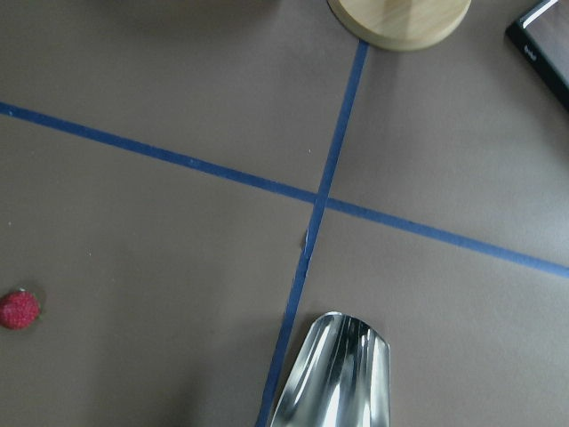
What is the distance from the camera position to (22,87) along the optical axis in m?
0.369

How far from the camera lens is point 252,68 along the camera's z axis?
389mm

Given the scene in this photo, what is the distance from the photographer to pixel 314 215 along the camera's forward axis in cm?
38.2

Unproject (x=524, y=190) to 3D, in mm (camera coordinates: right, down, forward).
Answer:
(233, -21, 402)

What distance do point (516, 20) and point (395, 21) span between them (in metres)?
0.122

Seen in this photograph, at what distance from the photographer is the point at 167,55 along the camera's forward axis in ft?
1.255

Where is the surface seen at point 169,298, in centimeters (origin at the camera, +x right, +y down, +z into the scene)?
(-10.3, 7.6, 36.4)

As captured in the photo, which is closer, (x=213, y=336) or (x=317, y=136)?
(x=213, y=336)

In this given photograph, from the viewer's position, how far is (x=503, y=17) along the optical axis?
415 mm

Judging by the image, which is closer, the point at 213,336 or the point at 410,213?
the point at 213,336

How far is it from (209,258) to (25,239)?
0.160 metres

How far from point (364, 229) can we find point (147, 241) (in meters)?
0.199

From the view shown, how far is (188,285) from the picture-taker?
367 mm

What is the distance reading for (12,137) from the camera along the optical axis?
0.364 m

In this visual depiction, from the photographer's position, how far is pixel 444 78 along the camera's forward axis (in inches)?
15.91

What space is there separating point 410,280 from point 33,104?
1.244 ft

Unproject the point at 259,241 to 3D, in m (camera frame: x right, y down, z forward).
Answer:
(-0.024, 0.027, 0.375)

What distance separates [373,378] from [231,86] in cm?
29.3

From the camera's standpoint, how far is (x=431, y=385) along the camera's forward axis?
37.8 centimetres

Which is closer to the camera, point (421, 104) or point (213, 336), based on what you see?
point (213, 336)

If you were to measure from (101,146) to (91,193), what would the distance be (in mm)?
44
